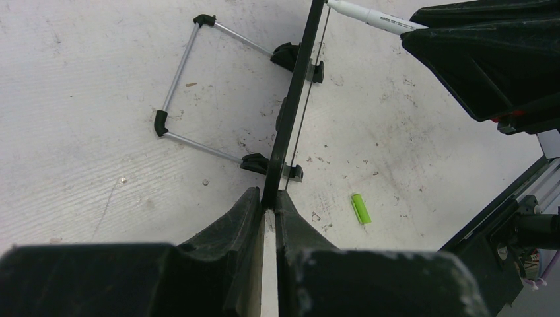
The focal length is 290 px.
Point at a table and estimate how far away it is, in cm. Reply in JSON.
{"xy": [99, 164], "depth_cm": 26.3}
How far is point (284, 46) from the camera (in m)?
0.364
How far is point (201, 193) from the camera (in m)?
0.300
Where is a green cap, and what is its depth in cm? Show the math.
Location: (360, 209)
Edges: (354, 194), (366, 223)
Apparent span = √((366 - 354)² + (223 - 194)²) = 31 px
Actual span ≈ 4.2 cm
Distance = focal length × actual span / apparent span = 290 × 4.2 / 31 = 39.3 cm
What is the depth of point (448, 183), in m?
0.485
